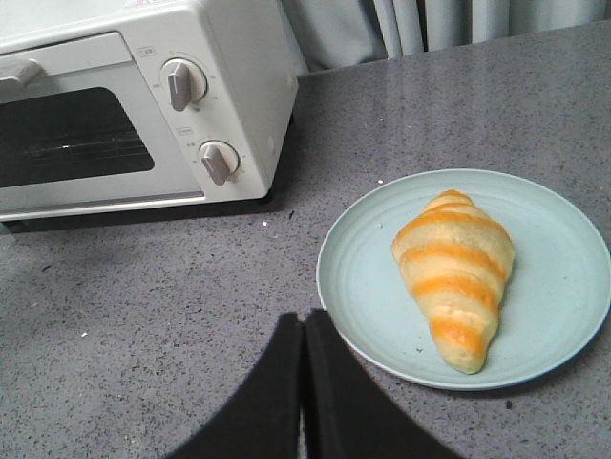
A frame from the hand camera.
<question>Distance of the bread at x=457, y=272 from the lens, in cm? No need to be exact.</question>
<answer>31 centimeters</answer>
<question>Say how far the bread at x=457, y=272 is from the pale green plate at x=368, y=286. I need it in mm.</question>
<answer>79 millimeters</answer>
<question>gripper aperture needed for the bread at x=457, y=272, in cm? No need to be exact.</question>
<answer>8 centimeters</answer>
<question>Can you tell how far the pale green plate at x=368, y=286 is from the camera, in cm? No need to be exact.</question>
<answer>37 centimeters</answer>
